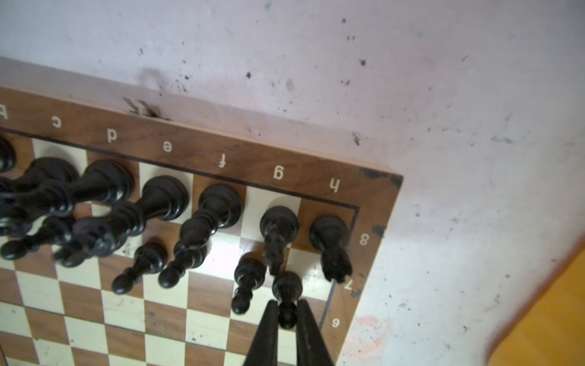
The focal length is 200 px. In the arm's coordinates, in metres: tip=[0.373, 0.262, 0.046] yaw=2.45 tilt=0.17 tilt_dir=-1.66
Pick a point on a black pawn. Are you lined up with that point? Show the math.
Black pawn: pixel (287, 289)
Going straight down, the gripper lands at: (289, 264)
Gap right in the picture ≈ 0.001 m
Gap up in the picture ≈ 0.007 m (as if seen from straight overhead; perspective puts the point's pixel below the landing spot)
Picture right, in the arm's axes = (cos(yaw), sin(yaw)) = (cos(2.45), sin(2.45)) = (-0.770, 0.638)
Picture up, in the arm's axes = (-sin(yaw), cos(yaw)) = (-0.638, -0.770)
Move = gap right · picture right + gap up · picture up = 0.001 · (-0.770, 0.638) + 0.007 · (-0.638, -0.770) = (-0.005, -0.005) m
Goal = tip + move = (0.373, 0.262) + (-0.005, -0.005) = (0.368, 0.257) m
Distance to move = √((-0.005)² + (-0.005)²) = 0.007 m
Lined up (within 0.02 m)? 0.007 < 0.02, so yes
